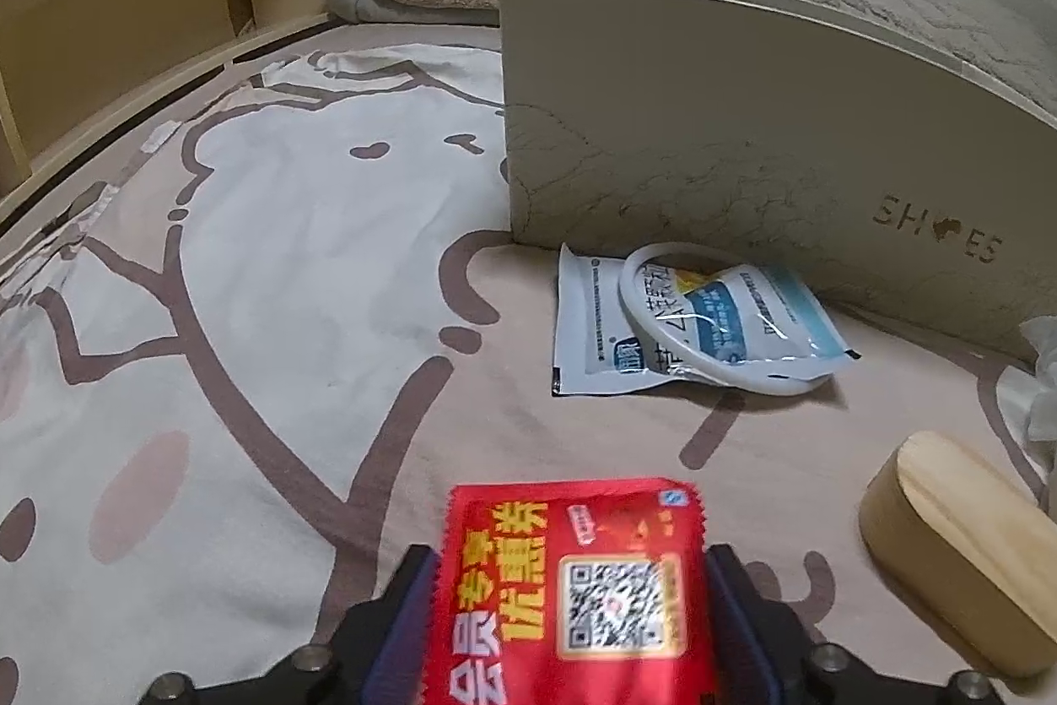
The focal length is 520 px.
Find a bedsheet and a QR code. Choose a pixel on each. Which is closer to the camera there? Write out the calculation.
Bedsheet: at (183, 438), depth ≈ 13.1 cm
QR code: at (619, 606), depth ≈ 10.3 cm
Depths: 10.3 < 13.1
Closer: QR code
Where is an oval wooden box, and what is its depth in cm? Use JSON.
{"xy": [947, 526], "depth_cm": 10.2}
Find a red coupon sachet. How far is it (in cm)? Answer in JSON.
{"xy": [568, 621], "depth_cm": 10.2}
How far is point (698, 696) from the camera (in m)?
0.093
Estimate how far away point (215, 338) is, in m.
0.162
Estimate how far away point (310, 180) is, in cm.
24.3
